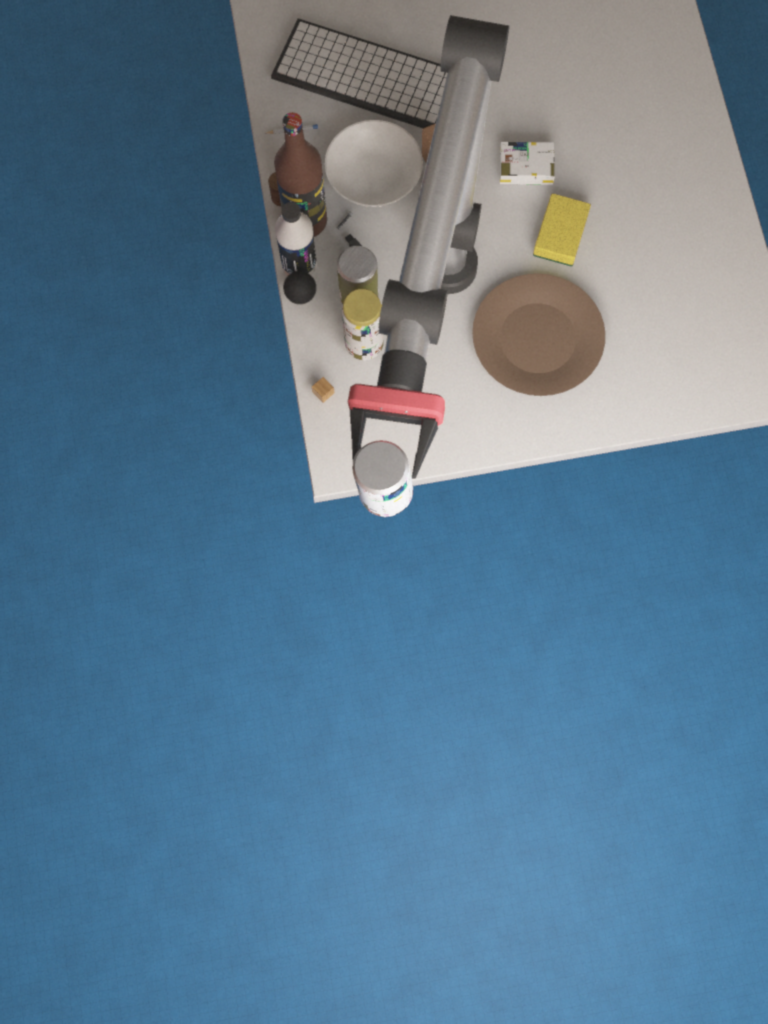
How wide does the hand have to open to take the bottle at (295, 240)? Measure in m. 0.06 meters
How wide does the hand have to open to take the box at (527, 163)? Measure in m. 0.09 meters
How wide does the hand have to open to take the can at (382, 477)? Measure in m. 0.07 meters
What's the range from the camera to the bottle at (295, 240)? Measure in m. 2.09 meters
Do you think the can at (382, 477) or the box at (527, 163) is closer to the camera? the can
